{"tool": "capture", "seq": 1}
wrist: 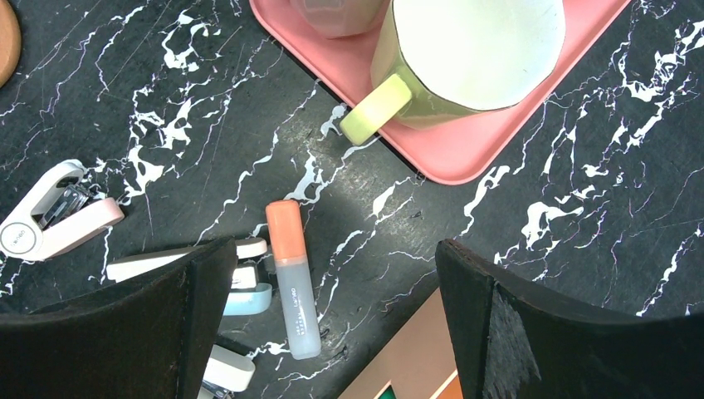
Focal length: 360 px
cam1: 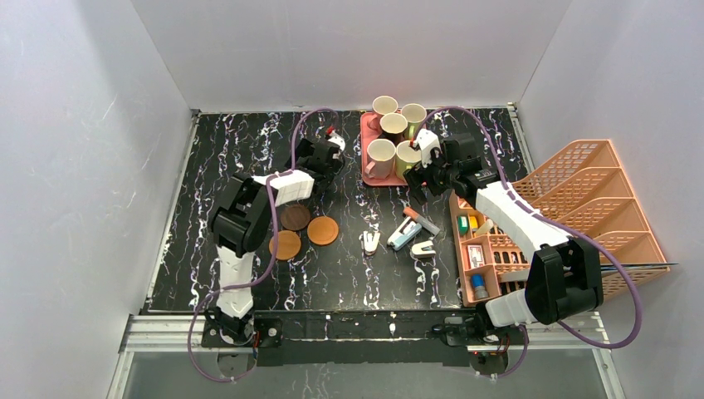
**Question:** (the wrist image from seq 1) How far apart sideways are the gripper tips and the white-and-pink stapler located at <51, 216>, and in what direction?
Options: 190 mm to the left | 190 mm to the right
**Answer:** 190 mm to the left

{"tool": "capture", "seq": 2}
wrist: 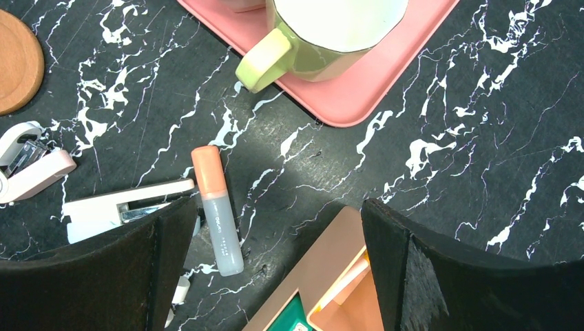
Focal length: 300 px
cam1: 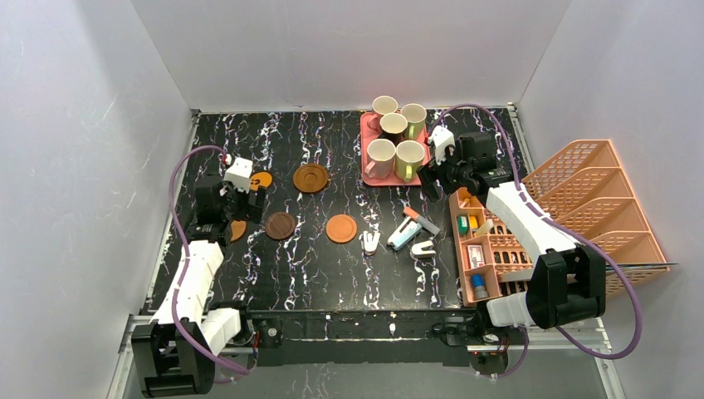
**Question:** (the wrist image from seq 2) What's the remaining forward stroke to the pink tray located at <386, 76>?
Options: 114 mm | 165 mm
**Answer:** 165 mm

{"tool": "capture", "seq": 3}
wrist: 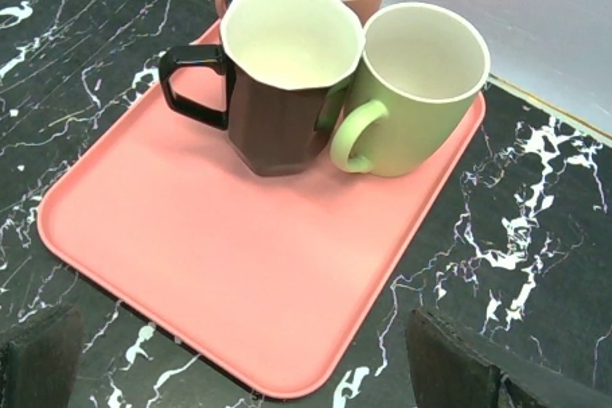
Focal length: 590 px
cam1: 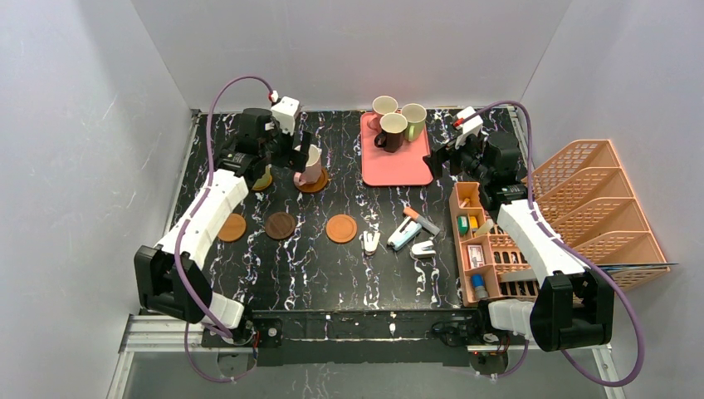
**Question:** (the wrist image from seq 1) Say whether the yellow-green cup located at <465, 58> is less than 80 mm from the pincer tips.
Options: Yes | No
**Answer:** No

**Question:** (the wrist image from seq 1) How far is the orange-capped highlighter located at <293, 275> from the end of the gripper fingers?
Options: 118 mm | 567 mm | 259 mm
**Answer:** 118 mm

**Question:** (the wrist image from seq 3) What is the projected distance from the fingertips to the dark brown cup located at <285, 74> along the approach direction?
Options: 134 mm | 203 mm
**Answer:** 203 mm

